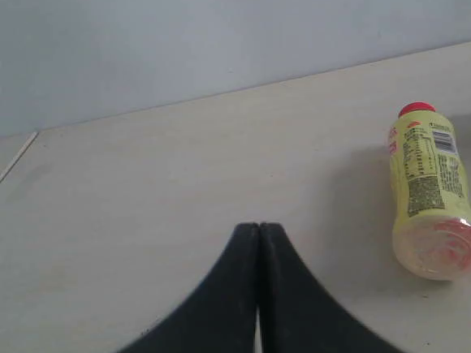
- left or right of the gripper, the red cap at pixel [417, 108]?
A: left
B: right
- B
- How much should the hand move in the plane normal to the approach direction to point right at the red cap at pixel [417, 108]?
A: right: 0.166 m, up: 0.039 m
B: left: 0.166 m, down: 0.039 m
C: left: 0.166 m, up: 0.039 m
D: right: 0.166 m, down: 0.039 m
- D
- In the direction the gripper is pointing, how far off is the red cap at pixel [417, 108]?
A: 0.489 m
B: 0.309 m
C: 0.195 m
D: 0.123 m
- B
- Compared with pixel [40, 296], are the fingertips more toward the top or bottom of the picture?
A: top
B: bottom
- A
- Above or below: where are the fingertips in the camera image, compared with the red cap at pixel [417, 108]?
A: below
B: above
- A
